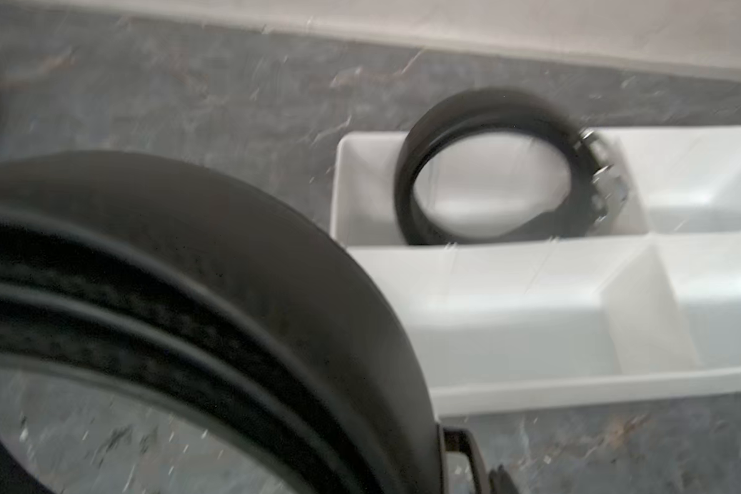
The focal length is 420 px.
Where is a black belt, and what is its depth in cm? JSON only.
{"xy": [493, 110], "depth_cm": 25.5}
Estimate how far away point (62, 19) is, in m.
0.415
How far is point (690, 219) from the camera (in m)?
0.365
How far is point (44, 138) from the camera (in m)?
0.350
